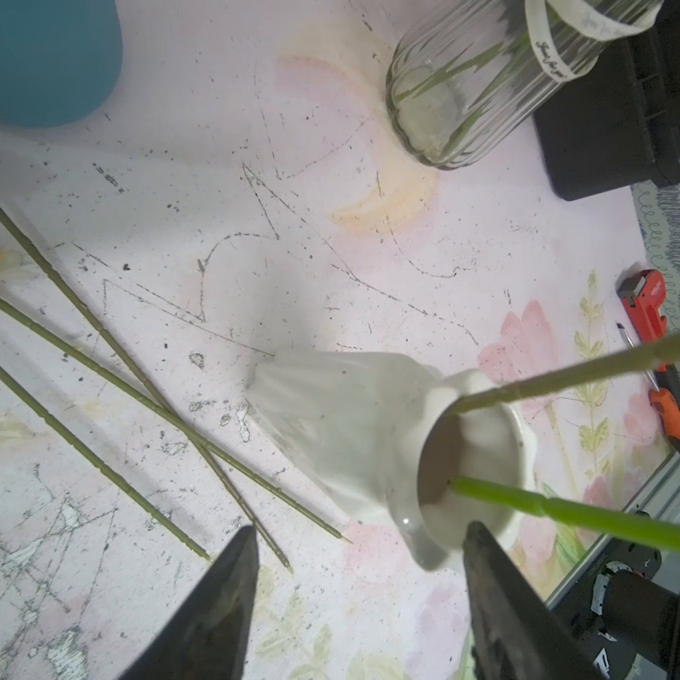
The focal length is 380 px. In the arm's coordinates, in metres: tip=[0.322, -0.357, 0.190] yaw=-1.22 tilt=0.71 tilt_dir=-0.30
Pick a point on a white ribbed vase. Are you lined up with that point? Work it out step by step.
White ribbed vase: pixel (344, 435)
Going straight down, the gripper lands at: (238, 434)
Offset right in the image ≈ 0.006 m
Offset up in the image ≈ 0.022 m
Image right, in the arm's axes = (cos(yaw), sin(yaw)) = (cos(-1.22), sin(-1.22)) = (0.344, -0.939)
Image up, in the arm's axes = (-sin(yaw), cos(yaw)) = (0.939, 0.344)
Move = offset right × image right + offset up × image up = 0.006 × (0.344, -0.939) + 0.022 × (0.939, 0.344) = (0.023, 0.002) m
New position = tip + move = (0.322, -0.357) + (0.023, 0.002) = (0.345, -0.355) m
Length of the move = √(0.023² + 0.002²) = 0.023 m
Lined up (within 0.02 m)? 0.023 ≥ 0.02, so no
